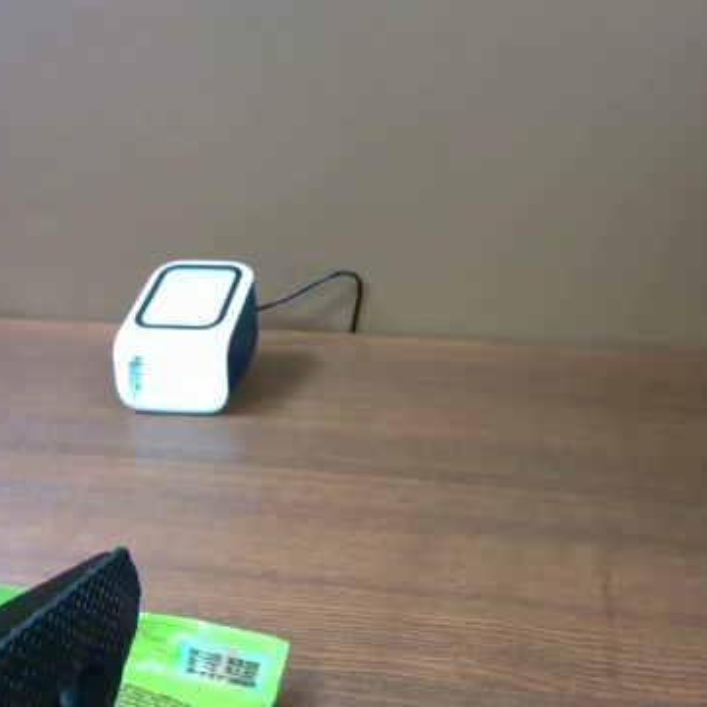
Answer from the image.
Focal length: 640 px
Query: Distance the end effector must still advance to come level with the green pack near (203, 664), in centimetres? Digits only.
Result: 11.5
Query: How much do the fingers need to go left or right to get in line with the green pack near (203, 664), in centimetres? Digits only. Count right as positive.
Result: -10.2
